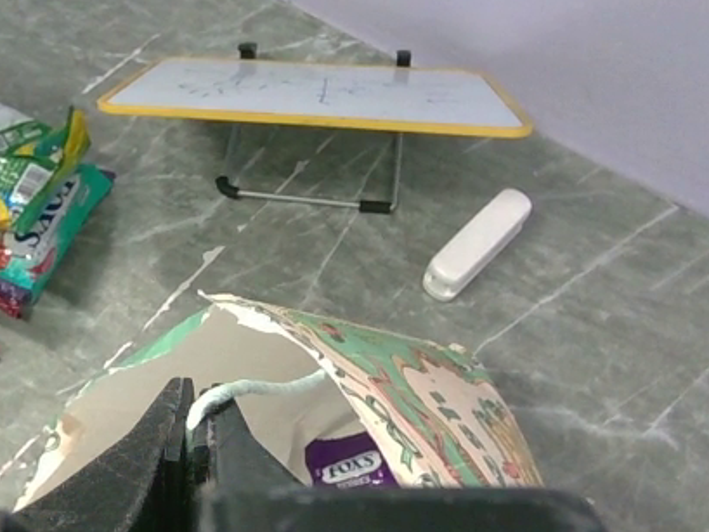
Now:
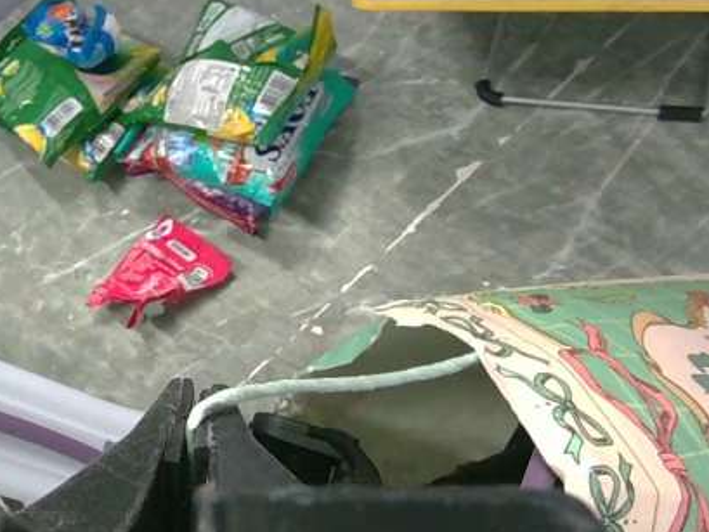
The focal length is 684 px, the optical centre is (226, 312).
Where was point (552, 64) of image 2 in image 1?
[277, 165]
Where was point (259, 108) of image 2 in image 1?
[16, 197]
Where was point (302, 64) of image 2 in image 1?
[57, 158]
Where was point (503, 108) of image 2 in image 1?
[240, 200]
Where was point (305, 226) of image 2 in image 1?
[68, 307]
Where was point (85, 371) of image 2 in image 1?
out of view
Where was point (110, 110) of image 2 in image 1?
out of view
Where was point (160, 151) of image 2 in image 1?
out of view
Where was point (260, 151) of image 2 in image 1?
[19, 237]
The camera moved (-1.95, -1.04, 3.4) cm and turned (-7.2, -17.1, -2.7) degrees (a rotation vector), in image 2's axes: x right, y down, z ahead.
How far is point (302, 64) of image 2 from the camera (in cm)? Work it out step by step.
Same point in image 1: (57, 158)
Lens distortion: small
With the camera's turn undone = (57, 158) rotated by (7.2, 17.1, 2.7) degrees = (272, 66)
Shift in x = 272 - 302 = -30 px
Pixels from centre = 272 - 226 = 46 px
Depth = (focal length * move right - pixels from centre * move ahead) / shift = (684 * (-1.95) - 46 * 3.4) / (-30) = (-1333.8 - 156.4) / (-30) = -1490.2 / (-30) = 49.7 cm
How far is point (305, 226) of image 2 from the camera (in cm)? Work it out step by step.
Same point in image 1: (68, 307)
Lens distortion: small
With the camera's turn undone = (68, 307) rotated by (7.2, 17.1, 2.7) degrees = (277, 218)
Shift in x = 277 - 305 = -28 px
Pixels from centre = 277 - 226 = 51 px
Depth = (focal length * move right - pixels from centre * move ahead) / shift = (684 * (-1.95) - 51 * 3.4) / (-28) = (-1333.8 - 173.4) / (-28) = -1507.2 / (-28) = 53.8 cm
